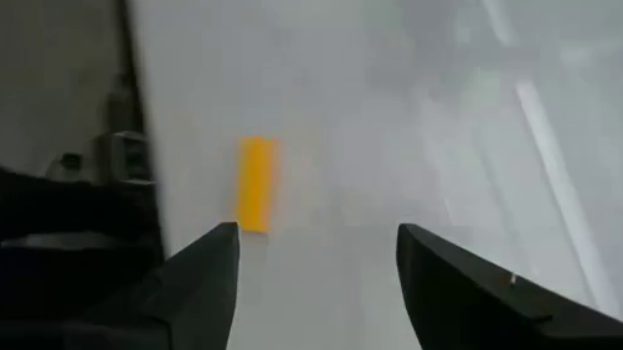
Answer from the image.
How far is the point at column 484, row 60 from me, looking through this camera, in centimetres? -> The camera is 31.2 cm from the point at column 484, row 60.
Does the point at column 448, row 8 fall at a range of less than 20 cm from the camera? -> no
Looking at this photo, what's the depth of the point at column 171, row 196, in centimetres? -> It's about 35.7 cm away.
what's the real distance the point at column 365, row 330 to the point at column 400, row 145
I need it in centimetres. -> Best guess: 14.5 cm.
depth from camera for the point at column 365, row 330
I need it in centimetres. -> Somewhere near 31.7 cm.
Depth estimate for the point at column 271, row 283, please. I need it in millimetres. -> Around 335 mm.
